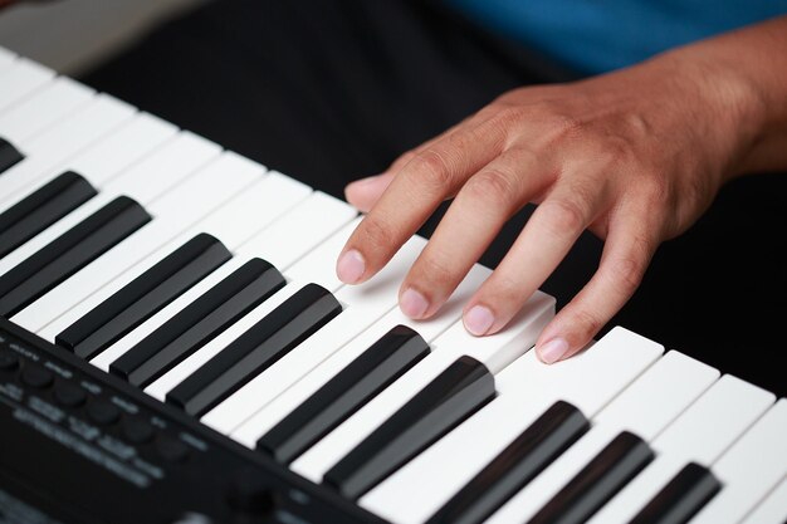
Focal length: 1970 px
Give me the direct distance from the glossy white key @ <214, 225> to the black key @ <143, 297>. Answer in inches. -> 2.0 inches.
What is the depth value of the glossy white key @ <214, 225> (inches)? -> 30.5 inches.
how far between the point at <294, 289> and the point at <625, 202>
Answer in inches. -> 5.6 inches.
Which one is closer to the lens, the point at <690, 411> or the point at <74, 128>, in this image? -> The point at <690, 411>.
